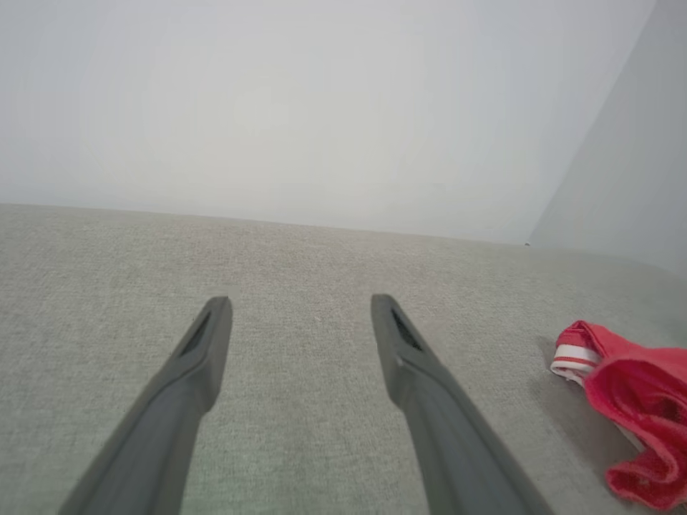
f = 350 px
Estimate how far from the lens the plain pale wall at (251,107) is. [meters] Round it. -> 0.47
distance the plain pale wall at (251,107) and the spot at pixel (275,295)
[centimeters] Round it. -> 33
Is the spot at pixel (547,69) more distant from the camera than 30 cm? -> Yes
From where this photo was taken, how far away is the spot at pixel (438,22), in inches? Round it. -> 19
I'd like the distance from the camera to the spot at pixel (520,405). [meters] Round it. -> 0.22
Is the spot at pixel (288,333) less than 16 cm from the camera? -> No
